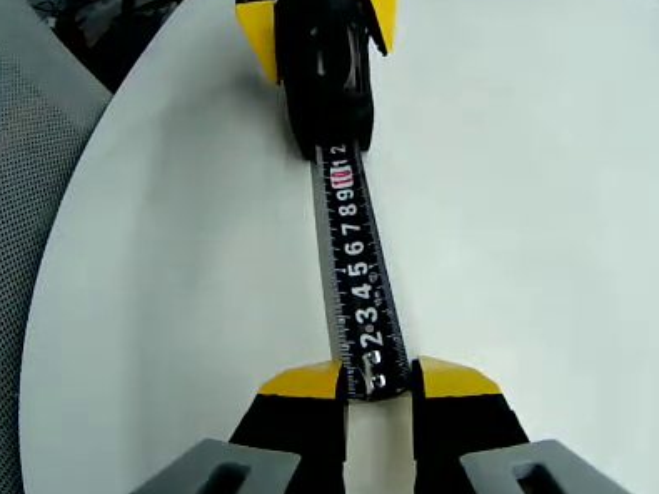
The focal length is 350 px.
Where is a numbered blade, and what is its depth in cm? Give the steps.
Pixel: (361, 302)
Edge pixels: (324, 279), (384, 266)
Apparent size = √((384 - 324)² + (279 - 266)²) = 61 px
Physical size ≈ 2.5 cm
Distance = focal length · physical size / apparent size = 350 · 2.5 / 61 = 14.3 cm
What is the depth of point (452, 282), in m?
0.147
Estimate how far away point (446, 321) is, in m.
0.137
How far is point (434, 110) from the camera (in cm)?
21.9
